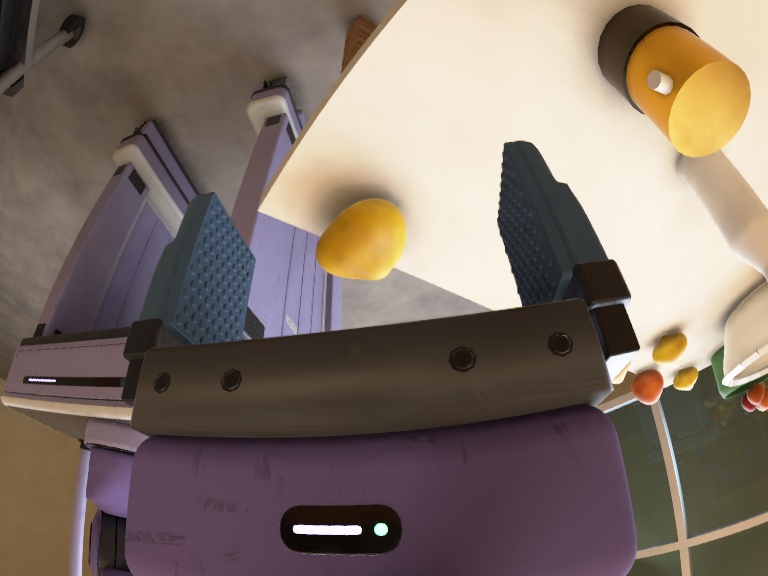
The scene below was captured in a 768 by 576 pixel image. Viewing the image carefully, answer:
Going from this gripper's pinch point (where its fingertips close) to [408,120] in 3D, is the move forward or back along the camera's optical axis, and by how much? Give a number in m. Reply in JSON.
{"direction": "forward", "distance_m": 0.227}

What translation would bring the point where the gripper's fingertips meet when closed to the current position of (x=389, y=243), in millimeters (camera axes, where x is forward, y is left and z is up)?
(287, -13, 20)

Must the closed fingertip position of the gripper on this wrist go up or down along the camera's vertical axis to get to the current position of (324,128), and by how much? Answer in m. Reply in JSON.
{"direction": "up", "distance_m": 0.132}

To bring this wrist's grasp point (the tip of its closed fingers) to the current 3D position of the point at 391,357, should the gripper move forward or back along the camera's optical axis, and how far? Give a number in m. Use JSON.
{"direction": "back", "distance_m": 0.062}

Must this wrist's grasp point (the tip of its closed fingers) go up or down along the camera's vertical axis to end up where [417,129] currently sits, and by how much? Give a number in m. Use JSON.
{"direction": "up", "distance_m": 0.132}

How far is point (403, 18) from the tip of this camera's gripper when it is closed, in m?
0.244

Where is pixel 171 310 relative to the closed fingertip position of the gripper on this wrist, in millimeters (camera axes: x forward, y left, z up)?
(-38, 49, -34)

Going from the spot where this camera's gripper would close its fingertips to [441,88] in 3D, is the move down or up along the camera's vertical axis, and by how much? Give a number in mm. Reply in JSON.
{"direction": "up", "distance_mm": 160}

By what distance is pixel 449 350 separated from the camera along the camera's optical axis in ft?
0.212

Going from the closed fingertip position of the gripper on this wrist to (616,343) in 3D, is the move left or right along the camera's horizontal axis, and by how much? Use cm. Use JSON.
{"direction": "right", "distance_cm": 5.4}

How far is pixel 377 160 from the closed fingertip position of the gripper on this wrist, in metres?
0.288

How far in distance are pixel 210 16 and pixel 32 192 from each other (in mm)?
1178

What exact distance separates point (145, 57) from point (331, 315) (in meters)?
0.977

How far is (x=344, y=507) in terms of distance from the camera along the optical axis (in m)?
0.051

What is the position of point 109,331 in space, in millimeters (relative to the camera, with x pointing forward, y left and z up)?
(507, 447, -71)

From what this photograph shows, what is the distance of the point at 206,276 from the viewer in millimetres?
108

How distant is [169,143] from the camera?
1091 mm

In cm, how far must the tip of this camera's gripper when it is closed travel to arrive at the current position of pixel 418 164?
29.7

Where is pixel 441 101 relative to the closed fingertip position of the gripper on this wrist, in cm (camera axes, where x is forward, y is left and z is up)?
(20.9, -6.3, 15.2)

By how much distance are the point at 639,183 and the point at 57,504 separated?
597.1 centimetres
